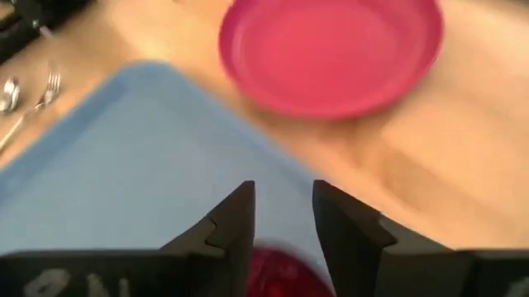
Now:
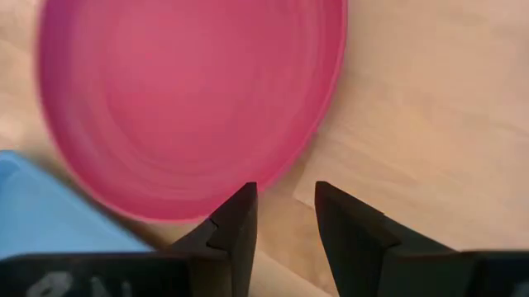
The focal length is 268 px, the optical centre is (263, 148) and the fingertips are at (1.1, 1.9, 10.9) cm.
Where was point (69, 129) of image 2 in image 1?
[233, 39]
